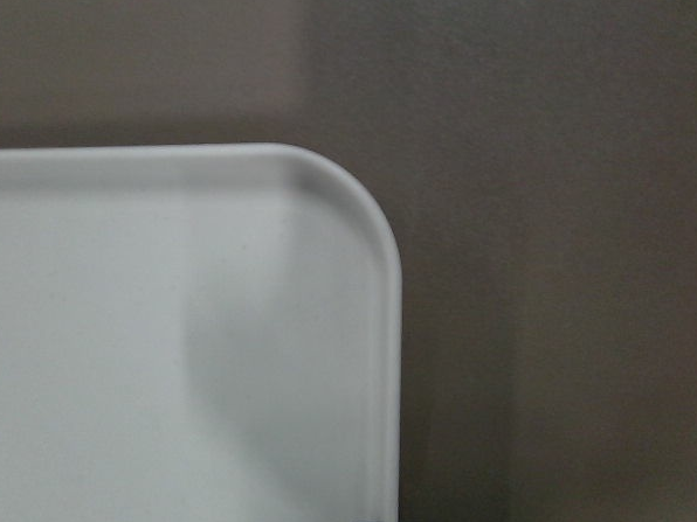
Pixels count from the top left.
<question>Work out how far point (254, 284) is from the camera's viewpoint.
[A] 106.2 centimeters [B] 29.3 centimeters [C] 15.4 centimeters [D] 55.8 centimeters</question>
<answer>[C]</answer>
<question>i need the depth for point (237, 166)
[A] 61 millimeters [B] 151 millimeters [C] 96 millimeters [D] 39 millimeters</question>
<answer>[B]</answer>
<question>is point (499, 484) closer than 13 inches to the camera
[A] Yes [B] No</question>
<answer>[A]</answer>
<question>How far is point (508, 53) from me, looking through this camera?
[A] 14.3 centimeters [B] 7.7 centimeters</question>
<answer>[A]</answer>
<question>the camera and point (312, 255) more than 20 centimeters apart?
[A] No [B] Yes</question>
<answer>[A]</answer>
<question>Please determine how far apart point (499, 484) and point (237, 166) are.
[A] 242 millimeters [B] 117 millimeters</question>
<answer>[B]</answer>
